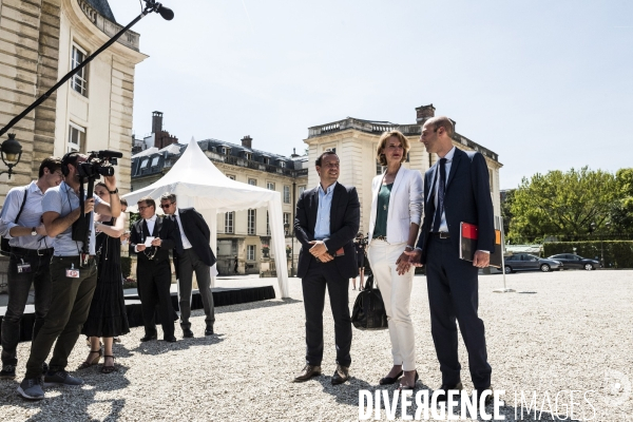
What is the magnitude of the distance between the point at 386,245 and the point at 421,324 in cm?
372

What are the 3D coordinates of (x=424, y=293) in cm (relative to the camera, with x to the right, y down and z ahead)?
(295, 226, 1303)

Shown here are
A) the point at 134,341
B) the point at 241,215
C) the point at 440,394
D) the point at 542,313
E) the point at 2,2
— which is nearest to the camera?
the point at 440,394

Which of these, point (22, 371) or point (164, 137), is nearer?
point (22, 371)

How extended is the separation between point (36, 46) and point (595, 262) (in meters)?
33.5

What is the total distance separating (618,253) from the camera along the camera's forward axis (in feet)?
117

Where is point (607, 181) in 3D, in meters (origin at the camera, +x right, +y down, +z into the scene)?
(26.42, -2.64, 43.47)

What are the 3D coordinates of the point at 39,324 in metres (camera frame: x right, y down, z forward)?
(-2.42, 0.99, 4.18)

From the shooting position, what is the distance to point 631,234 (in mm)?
45375

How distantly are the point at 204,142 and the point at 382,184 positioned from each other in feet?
139

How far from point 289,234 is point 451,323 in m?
39.0

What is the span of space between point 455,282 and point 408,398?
90 cm

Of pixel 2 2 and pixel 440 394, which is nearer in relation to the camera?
pixel 440 394

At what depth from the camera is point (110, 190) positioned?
4.05 metres

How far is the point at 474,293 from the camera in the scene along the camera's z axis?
10.9 feet

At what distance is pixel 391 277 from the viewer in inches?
151

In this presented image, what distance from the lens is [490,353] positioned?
194 inches

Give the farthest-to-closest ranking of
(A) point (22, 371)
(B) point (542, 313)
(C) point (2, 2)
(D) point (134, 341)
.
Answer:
(C) point (2, 2) > (B) point (542, 313) > (D) point (134, 341) > (A) point (22, 371)

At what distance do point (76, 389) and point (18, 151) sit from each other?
687cm

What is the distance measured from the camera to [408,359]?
146 inches

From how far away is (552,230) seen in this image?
4575 cm

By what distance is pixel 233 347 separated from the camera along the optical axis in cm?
561
